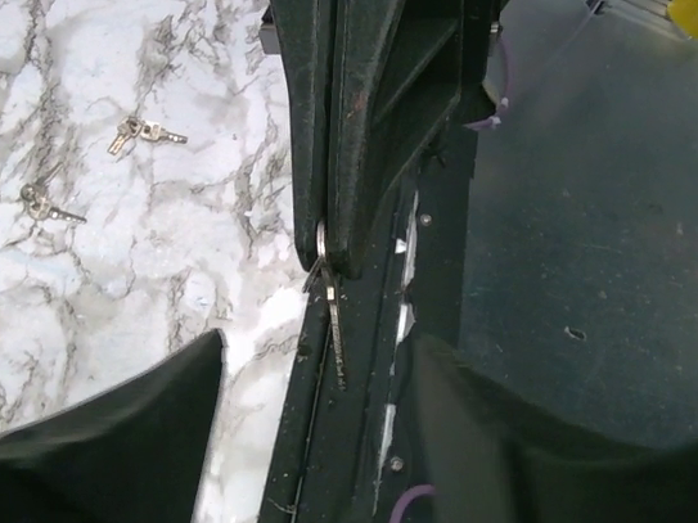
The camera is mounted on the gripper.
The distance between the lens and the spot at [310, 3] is 11.6 centimeters.
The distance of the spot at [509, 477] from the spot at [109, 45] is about 54.6 centimeters.
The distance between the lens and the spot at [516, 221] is 55.8 centimeters.
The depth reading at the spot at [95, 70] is 47.5 centimeters.
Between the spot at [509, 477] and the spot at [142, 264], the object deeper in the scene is the spot at [142, 264].
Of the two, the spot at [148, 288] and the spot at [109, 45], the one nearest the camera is the spot at [148, 288].
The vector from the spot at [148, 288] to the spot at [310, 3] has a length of 34.7 centimeters.
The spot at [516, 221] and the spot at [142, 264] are 38.6 centimeters apart.
